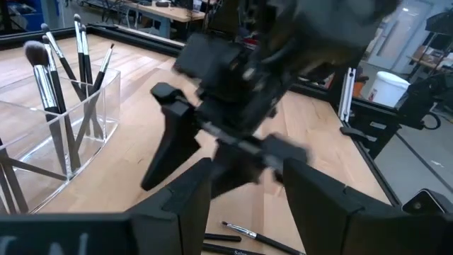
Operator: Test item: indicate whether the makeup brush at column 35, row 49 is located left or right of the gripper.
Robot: Left.
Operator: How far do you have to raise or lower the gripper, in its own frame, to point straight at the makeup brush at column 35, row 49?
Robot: 2.1 inches up.
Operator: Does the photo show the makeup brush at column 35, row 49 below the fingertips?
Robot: No.
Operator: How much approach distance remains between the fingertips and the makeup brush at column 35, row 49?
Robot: 5.9 inches.
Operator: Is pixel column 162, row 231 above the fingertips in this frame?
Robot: No.
